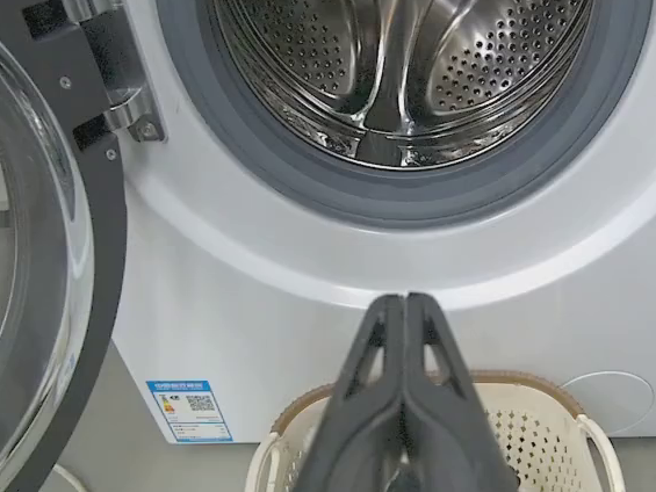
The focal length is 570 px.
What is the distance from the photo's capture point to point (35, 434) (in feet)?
1.01

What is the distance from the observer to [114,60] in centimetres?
43.6

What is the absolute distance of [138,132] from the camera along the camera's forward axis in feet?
1.54

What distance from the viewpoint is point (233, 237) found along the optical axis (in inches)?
20.26

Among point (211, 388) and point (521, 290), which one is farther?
point (211, 388)

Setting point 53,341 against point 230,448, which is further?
point 230,448

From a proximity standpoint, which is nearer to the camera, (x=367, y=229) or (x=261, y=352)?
(x=367, y=229)

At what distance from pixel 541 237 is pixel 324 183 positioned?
0.19 metres

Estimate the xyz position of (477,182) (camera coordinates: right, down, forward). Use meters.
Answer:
(0.122, -0.052, 0.456)

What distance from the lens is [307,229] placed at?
19.73 inches

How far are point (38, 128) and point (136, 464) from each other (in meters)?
0.54

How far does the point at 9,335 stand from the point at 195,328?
210 mm

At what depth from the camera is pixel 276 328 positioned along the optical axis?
550 mm

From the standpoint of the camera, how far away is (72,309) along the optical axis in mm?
323

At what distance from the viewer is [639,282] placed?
0.46 meters

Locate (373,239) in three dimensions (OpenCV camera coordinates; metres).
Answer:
(0.039, -0.005, 0.497)

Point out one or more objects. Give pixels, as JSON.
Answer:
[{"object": "drum", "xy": [402, 14]}]

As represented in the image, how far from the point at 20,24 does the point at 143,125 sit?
0.401ft
